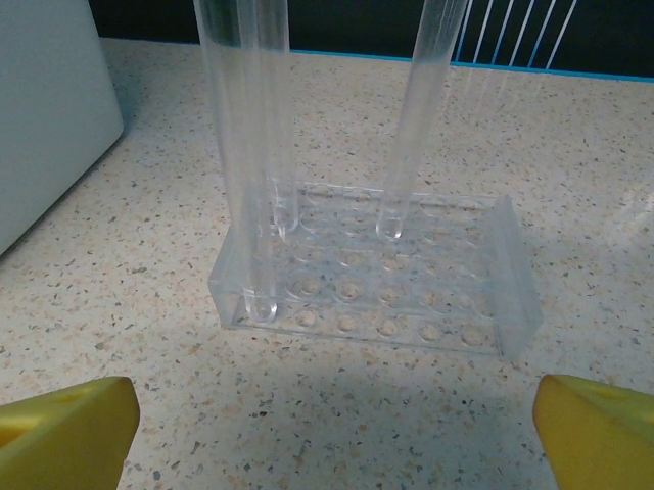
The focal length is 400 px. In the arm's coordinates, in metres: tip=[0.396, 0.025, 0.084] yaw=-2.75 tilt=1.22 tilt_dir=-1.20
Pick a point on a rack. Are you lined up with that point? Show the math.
Rack: at (378, 296)
Going straight down, the gripper lands at: (326, 480)
Gap right in the image ≈ 0.026 m
Gap up in the image ≈ 0.082 m
Image right, in the arm's axes = (cos(yaw), sin(yaw)) = (cos(-2.75), sin(-2.75)) = (-0.924, -0.382)
Image up, in the arm's axes = (-sin(yaw), cos(yaw)) = (0.382, -0.924)
Move = gap right · image right + gap up · image up = 0.026 · (-0.924, -0.382) + 0.082 · (0.382, -0.924) = (0.007, -0.086) m
Target = tip + move = (0.396, 0.025) + (0.007, -0.086) = (0.403, -0.061) m
Length of the move = √(0.007² + (-0.086)²) = 0.086 m
Lined up (within 0.02 m)? 0.086 ≥ 0.02, so no
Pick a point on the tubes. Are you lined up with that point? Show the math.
Tubes: at (249, 153)
Going straight down, the gripper lands at: (326, 480)
Gap right in the image ≈ -0.027 m
Gap up in the image ≈ 0.071 m
Image right, in the arm's axes = (cos(yaw), sin(yaw)) = (cos(-2.75), sin(-2.75)) = (-0.924, -0.382)
Image up, in the arm's axes = (-sin(yaw), cos(yaw)) = (0.382, -0.924)
Move = gap right · image right + gap up · image up = -0.027 · (-0.924, -0.382) + 0.071 · (0.382, -0.924) = (0.052, -0.055) m
Target = tip + move = (0.396, 0.025) + (0.052, -0.055) = (0.448, -0.030) m
Length of the move = √(0.052² + (-0.055)²) = 0.076 m
Lined up (within 0.02 m)? 0.076 ≥ 0.02, so no
